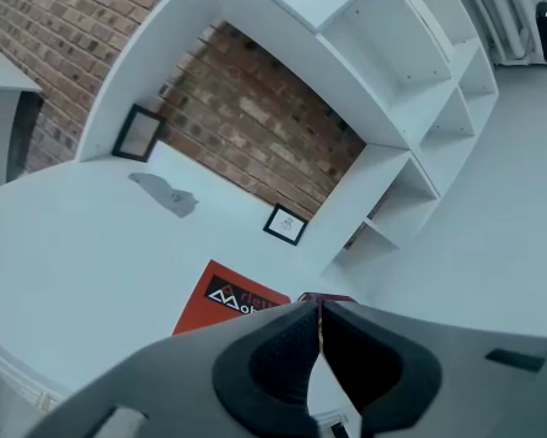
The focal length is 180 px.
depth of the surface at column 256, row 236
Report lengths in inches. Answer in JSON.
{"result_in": 23.9}
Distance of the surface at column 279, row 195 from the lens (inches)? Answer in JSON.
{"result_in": 29.6}
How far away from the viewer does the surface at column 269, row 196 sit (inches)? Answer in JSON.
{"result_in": 29.5}
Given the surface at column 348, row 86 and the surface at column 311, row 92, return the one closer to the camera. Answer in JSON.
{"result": "surface at column 348, row 86"}
